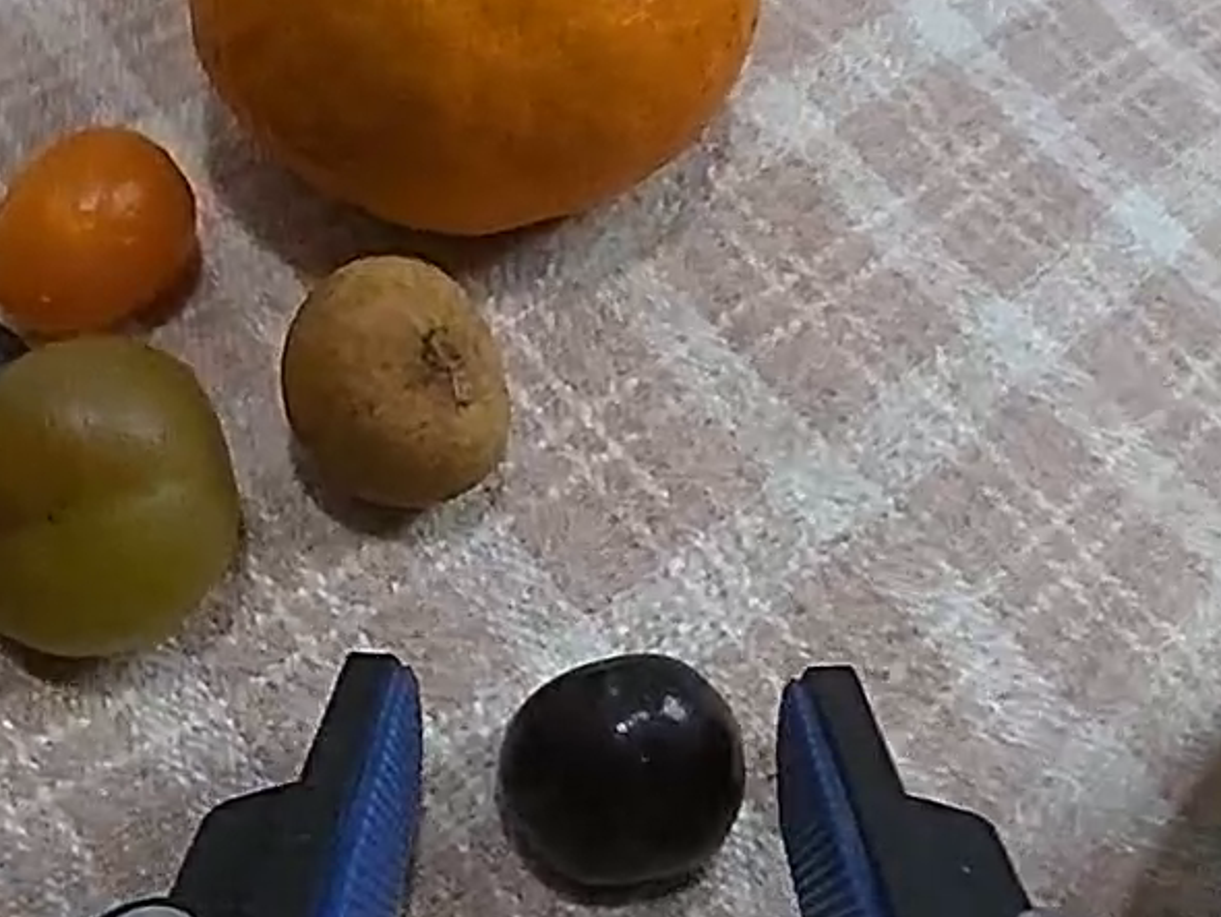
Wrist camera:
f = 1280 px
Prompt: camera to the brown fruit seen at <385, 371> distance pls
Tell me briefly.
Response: Somewhere near 133mm.

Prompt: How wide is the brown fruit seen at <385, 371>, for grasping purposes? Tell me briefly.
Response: Best guess: 24mm.

